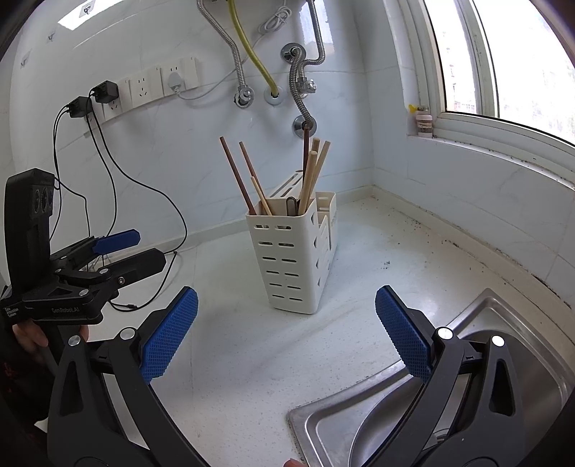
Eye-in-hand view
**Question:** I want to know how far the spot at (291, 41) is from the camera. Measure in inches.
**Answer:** Around 16.4 in

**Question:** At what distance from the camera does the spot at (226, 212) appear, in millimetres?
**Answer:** Around 570 mm

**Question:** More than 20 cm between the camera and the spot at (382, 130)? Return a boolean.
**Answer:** True

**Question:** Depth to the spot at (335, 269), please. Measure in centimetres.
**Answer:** Around 40.3 cm

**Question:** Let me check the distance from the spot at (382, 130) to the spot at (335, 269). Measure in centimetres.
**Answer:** Around 42.3 cm

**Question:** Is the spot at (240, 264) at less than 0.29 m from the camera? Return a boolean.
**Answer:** False

